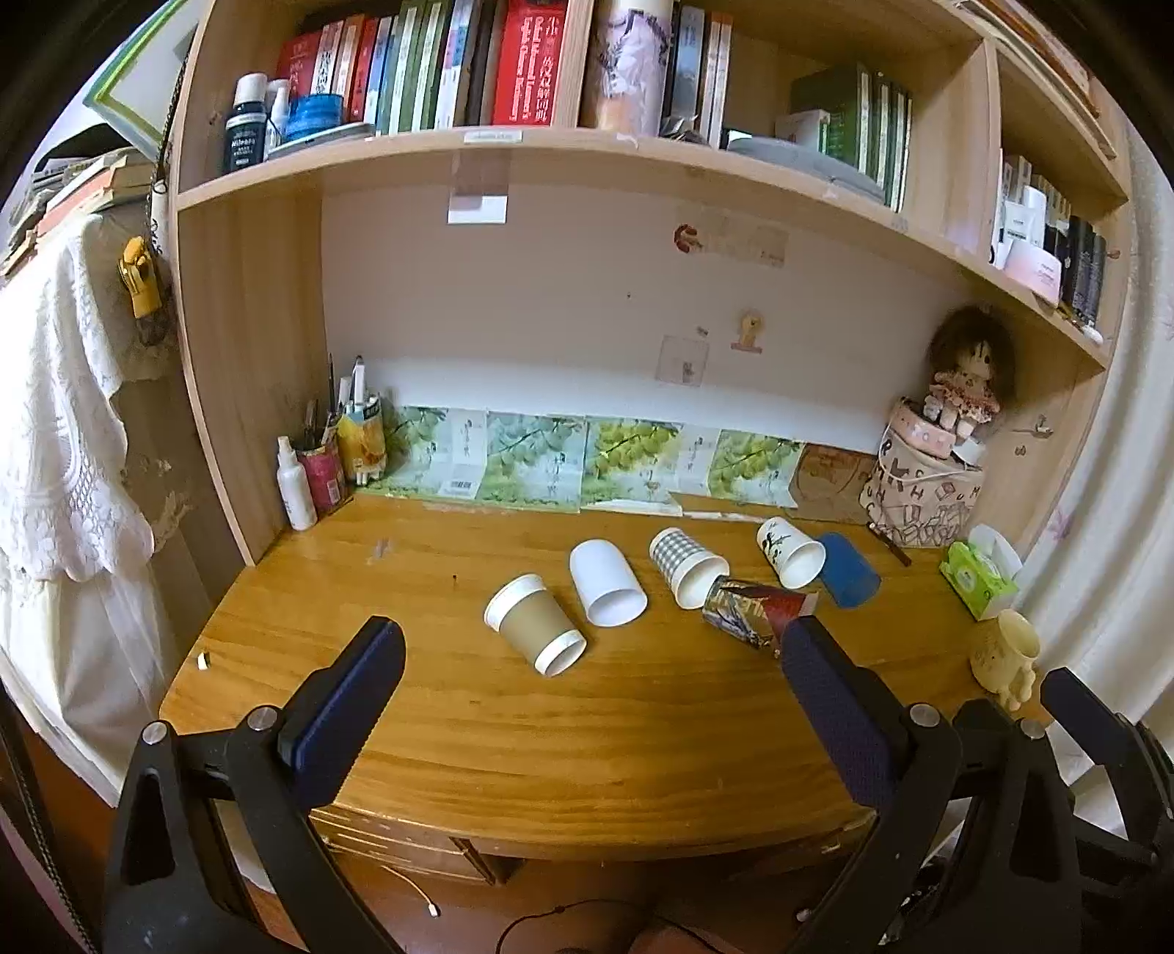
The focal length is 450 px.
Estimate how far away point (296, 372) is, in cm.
52.4
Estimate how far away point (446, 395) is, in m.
0.66
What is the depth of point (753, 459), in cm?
71.6
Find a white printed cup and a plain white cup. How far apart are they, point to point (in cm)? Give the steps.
White printed cup: pixel (690, 568), depth ≈ 47.1 cm
Plain white cup: pixel (613, 597), depth ≈ 46.9 cm
Difference in the image plane ≈ 8.8 cm
Depth difference = 47.1 - 46.9 = 0.2 cm
Straight-line distance = sqrt(difference in the image plane^2 + depth difference^2) = sqrt(8.8^2 + 0.2^2) = 8.8 cm
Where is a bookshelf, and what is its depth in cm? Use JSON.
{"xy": [258, 236], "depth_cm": 36.7}
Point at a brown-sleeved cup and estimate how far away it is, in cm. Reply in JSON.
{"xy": [523, 610], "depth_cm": 40.3}
